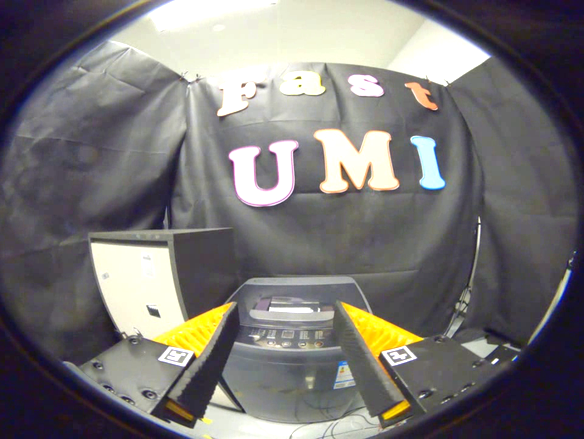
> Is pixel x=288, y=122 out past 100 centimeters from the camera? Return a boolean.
false
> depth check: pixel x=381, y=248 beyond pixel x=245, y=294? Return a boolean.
true
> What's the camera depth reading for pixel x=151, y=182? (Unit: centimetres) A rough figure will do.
~68 centimeters
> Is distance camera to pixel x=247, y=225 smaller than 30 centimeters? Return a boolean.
false
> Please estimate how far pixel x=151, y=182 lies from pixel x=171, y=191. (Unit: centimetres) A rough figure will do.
~13 centimeters
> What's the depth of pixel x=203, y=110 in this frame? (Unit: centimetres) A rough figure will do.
~84 centimeters
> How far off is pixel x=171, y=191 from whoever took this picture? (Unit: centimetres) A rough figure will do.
~81 centimeters
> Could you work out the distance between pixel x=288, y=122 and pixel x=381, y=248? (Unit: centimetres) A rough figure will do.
~73 centimeters
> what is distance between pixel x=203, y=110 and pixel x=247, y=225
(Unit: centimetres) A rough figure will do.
~76 centimeters
